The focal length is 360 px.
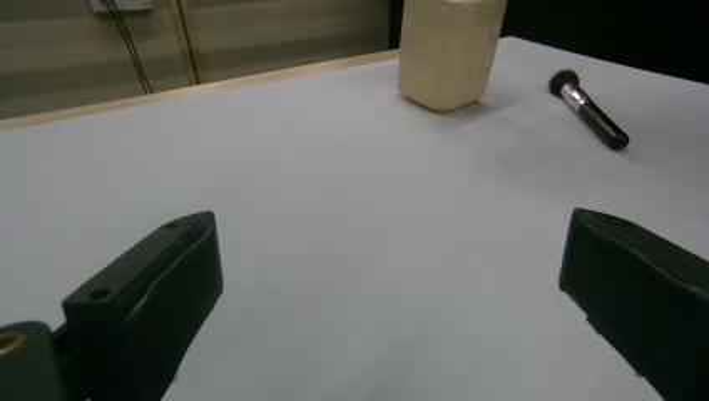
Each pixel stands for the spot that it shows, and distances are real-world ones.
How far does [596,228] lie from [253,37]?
5.173ft

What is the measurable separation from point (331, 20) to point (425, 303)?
1634mm

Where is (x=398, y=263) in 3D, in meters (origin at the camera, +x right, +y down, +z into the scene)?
(0.027, 0.037, 0.213)

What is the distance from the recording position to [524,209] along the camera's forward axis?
257 millimetres

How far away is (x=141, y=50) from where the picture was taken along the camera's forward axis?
1.234m

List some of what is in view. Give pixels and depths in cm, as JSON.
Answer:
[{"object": "cup", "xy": [450, 50], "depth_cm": 33.8}]

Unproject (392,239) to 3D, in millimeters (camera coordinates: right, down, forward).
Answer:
(24, 25, 228)

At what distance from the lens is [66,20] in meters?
1.074

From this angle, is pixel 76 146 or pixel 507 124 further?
pixel 507 124

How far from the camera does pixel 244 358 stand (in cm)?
16.4

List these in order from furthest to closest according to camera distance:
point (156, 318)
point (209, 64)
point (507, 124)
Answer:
point (209, 64) → point (507, 124) → point (156, 318)

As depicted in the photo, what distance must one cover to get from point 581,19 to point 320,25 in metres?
1.051

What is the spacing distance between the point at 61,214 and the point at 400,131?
0.897ft

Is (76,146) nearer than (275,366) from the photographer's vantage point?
No

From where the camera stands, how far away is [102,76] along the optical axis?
119.7 centimetres

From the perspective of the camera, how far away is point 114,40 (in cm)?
117.0

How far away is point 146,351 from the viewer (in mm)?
63

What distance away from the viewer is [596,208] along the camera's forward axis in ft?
0.855
